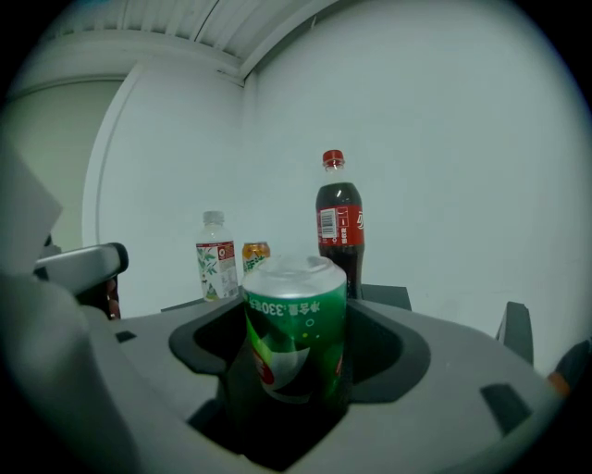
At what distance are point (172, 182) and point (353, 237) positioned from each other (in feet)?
3.18

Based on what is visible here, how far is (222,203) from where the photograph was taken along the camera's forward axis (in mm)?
860

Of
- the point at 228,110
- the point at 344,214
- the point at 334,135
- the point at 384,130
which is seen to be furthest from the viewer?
the point at 228,110

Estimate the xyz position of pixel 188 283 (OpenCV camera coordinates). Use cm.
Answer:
(-63.2, 30.2, 68.1)

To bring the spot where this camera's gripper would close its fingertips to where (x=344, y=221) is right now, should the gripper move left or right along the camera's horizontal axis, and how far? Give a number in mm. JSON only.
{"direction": "right", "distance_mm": 62}

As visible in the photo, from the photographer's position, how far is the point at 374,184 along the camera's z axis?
462mm

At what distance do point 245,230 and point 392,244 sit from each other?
0.89 metres

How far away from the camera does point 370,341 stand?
0.208ft

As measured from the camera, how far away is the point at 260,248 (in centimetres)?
29.1

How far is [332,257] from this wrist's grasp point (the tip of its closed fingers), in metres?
0.08

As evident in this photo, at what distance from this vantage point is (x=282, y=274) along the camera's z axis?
0.256ft

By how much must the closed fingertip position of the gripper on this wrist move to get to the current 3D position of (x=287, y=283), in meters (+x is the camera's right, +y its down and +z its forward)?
(0.003, -0.026, -0.034)

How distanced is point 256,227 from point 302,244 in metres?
0.38

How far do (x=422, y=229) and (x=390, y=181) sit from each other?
0.634 feet

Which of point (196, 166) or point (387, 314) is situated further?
point (196, 166)

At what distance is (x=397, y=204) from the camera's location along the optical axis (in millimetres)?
416

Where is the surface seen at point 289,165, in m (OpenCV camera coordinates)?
(-0.033, -0.362, 0.708)

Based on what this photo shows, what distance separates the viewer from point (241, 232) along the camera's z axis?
37.42 inches

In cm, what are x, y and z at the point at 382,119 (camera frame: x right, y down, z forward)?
(33.3, -43.0, 39.5)

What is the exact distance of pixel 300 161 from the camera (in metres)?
0.66

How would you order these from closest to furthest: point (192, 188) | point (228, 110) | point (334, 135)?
point (334, 135)
point (192, 188)
point (228, 110)

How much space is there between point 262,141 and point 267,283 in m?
1.01

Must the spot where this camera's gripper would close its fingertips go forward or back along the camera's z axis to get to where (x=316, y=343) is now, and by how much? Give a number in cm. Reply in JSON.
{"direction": "back", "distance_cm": 3.4}

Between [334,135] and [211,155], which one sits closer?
[334,135]

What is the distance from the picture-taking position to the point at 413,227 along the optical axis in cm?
38.4

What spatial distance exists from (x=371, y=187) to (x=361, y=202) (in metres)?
0.39

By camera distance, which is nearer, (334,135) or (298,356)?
(298,356)
